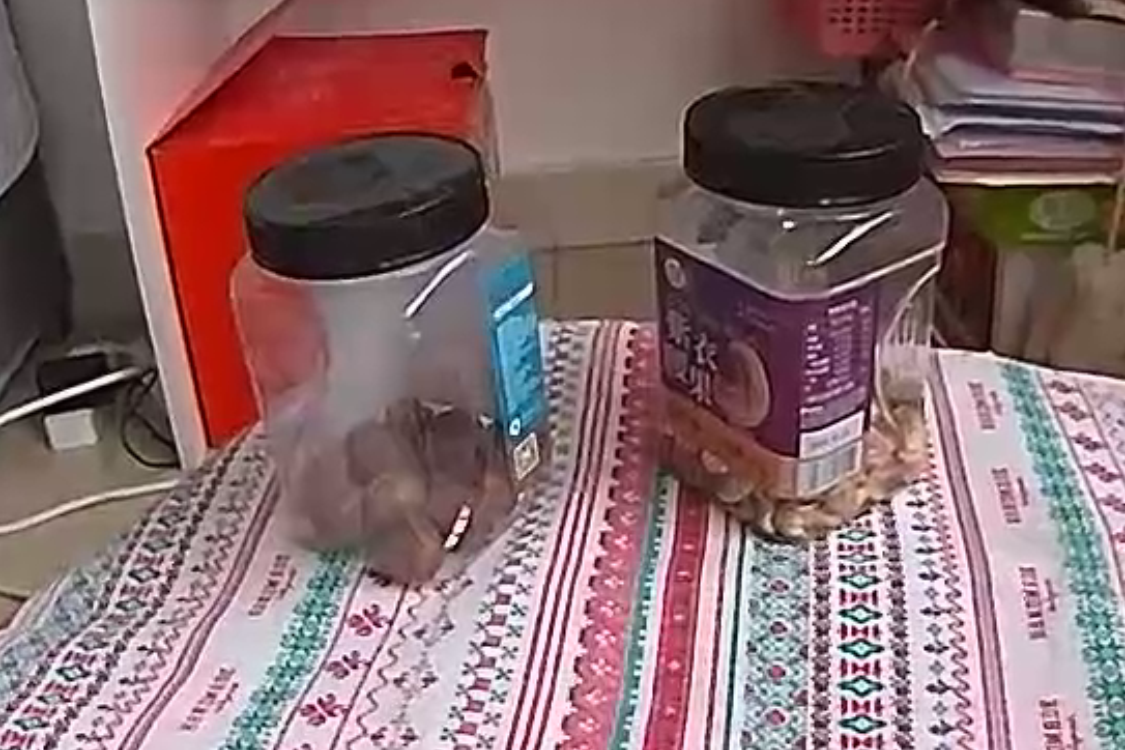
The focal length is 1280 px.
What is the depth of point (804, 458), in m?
0.503
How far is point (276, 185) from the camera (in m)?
0.468
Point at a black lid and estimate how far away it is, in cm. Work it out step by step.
Pixel: (367, 204)
Edge pixels: (248, 229), (487, 181)
Apparent size = √((487 − 248)² + (229 − 181)²) = 244 px
Physical size ≈ 9.0 cm
Depth = focal length × physical size / apparent size = 1280 × 9.0 / 244 = 47.2 cm
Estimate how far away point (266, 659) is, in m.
0.490
